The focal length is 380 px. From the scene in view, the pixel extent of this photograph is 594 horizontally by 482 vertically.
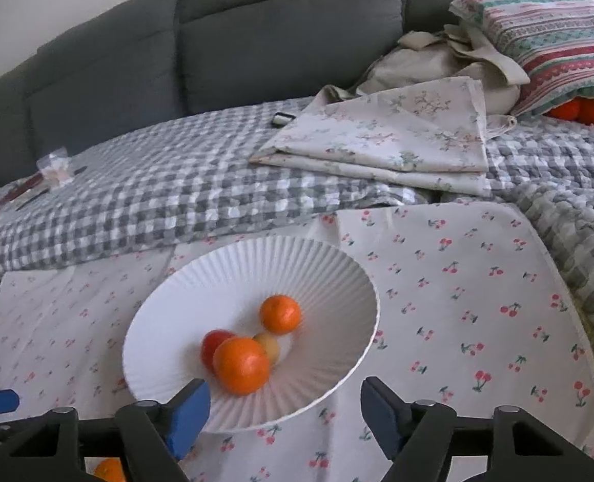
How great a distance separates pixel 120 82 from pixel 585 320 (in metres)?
1.13

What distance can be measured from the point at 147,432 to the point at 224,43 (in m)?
0.97

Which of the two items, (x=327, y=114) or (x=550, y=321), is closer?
(x=550, y=321)

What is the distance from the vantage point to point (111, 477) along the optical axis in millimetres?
200

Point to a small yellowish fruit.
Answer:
(267, 343)

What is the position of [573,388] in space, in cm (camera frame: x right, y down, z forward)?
(19.2, 9.2, 19.8)

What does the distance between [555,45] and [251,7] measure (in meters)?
0.69

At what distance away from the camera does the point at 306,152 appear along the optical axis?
48.2cm

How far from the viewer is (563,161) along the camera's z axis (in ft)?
1.34

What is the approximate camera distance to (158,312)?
1.098 feet

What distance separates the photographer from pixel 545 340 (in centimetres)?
23.6

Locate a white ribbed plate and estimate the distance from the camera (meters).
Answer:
(316, 268), 0.347 meters

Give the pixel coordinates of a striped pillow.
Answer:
(582, 47)

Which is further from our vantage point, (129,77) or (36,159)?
(36,159)

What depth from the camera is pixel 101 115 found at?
965 mm

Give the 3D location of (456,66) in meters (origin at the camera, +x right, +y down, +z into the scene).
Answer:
(0.271, -0.307, 0.571)

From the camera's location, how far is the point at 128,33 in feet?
3.01

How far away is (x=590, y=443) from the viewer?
16.3 cm

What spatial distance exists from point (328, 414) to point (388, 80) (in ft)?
1.86

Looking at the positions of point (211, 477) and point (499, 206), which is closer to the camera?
point (211, 477)
